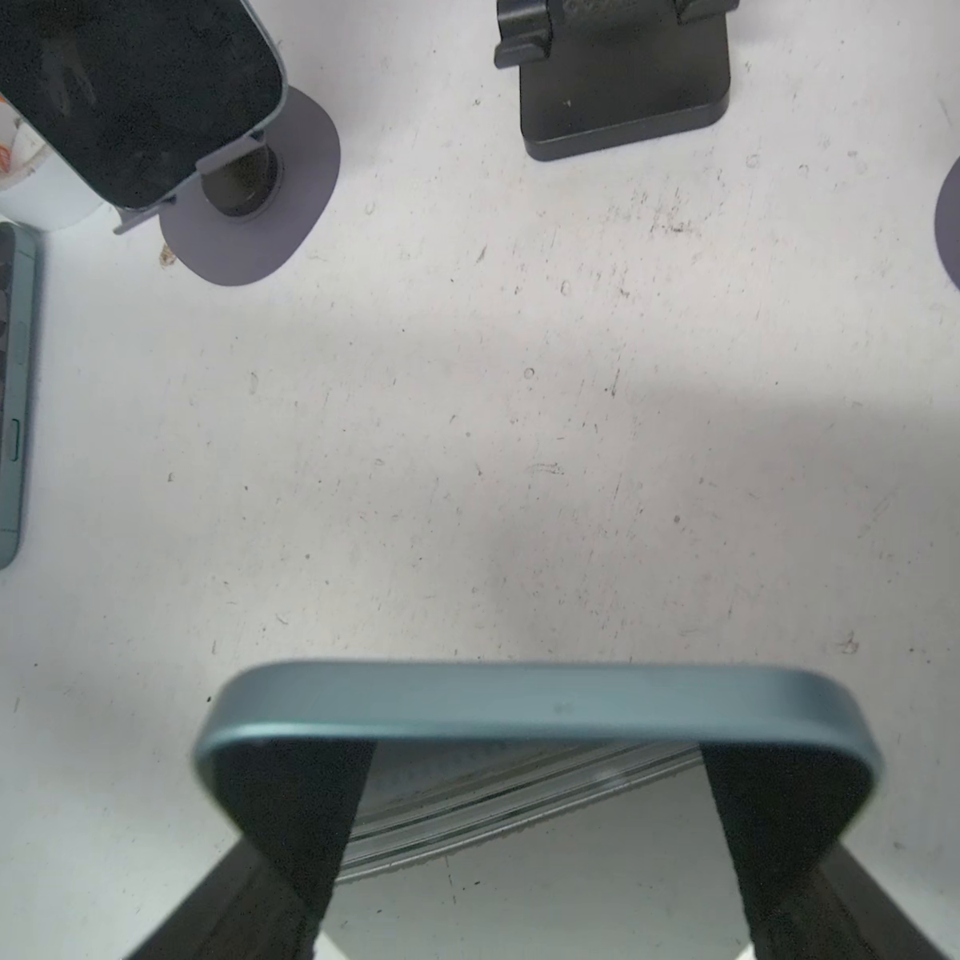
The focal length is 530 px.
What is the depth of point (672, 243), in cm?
17.6
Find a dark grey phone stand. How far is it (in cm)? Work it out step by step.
Pixel: (625, 65)
Edge pixels: (520, 80), (730, 80)
Size in pixels = 730 - 520 = 210 px
Actual size ~ 6.9 cm
Distance from the camera = focal length * actual size / size in pixels = 530 * 6.9 / 210 = 17.4 cm
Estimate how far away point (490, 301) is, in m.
0.189
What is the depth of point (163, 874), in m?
0.188
